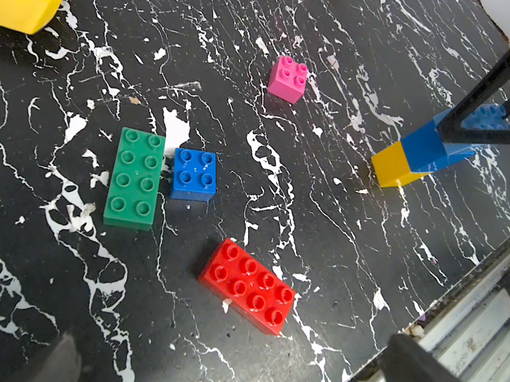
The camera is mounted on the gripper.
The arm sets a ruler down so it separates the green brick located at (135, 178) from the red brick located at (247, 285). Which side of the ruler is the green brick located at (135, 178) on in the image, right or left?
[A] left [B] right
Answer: [A] left
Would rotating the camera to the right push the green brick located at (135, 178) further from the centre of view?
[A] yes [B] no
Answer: [A] yes
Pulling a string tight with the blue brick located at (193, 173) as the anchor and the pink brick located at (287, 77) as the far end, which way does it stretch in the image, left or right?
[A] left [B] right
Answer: [B] right
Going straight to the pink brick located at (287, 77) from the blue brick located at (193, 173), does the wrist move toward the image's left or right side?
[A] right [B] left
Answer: [A] right
